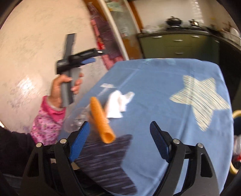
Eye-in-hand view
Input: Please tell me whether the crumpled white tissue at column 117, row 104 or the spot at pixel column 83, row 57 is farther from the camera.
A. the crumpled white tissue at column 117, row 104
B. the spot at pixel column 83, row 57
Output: A. the crumpled white tissue at column 117, row 104
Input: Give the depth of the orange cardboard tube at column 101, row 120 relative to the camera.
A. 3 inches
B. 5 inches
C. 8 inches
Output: C. 8 inches
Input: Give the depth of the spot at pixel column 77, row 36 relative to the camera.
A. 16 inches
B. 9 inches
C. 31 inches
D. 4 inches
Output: C. 31 inches
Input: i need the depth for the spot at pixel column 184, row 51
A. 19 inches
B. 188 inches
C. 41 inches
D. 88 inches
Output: C. 41 inches
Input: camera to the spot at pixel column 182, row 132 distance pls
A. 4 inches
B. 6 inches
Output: B. 6 inches
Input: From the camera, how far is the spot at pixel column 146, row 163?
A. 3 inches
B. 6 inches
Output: B. 6 inches
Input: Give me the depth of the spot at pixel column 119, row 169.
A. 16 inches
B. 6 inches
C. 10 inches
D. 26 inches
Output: B. 6 inches
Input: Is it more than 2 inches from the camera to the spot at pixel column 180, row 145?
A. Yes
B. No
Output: A. Yes
